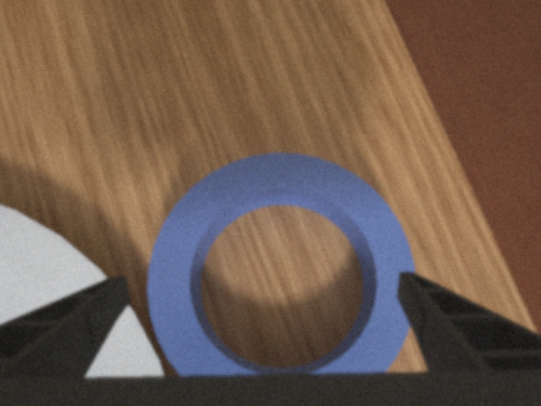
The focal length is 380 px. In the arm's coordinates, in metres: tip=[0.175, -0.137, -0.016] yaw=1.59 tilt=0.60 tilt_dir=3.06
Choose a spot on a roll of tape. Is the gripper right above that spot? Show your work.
Roll of tape: at (254, 193)
Spot straight below the gripper: (266, 296)
Error right in the picture ≈ -0.005 m
Error up in the picture ≈ 0.042 m
Picture right, in the arm's axes = (cos(yaw), sin(yaw)) = (cos(1.59), sin(1.59)) = (-0.019, 1.000)
Picture up, in the arm's axes = (-sin(yaw), cos(yaw)) = (-1.000, -0.019)
Move = error right * picture right + error up * picture up = -0.005 * (-0.019, 1.000) + 0.042 * (-1.000, -0.019) = (-0.042, -0.006) m
Goal = tip + move = (0.175, -0.137) + (-0.042, -0.006) = (0.133, -0.143) m
Distance to move = sqrt((-0.042)^2 + (-0.006)^2) = 0.042 m
Lined up (within 0.02 m)? 0.042 >= 0.02, so no
